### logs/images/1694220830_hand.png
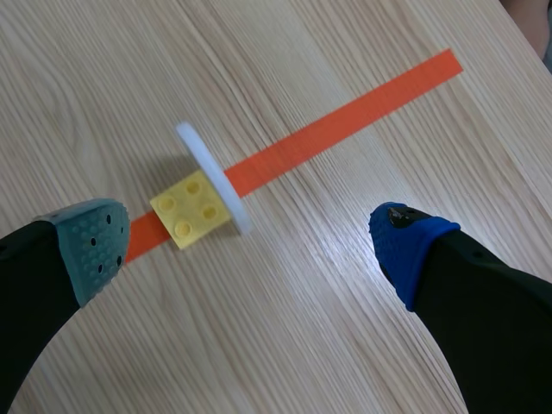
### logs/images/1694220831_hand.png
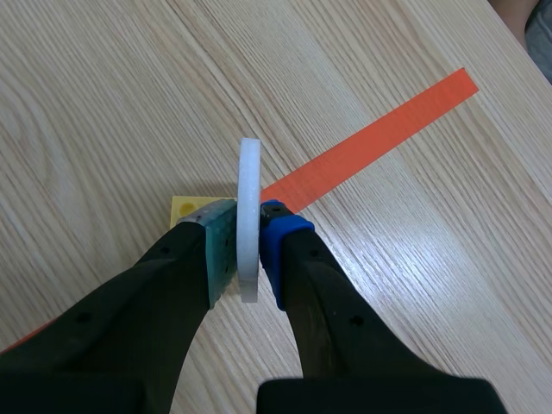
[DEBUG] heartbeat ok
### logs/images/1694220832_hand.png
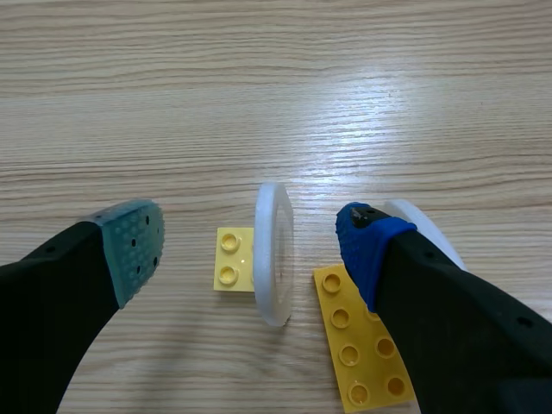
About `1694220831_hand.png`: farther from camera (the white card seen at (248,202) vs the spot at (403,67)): The spot at (403,67)
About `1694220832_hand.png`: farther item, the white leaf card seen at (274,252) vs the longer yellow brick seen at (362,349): The longer yellow brick
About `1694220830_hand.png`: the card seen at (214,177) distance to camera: 141 mm
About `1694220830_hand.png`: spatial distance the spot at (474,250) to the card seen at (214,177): 98 mm
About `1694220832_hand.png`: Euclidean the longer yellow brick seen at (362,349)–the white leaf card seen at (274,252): 76 mm
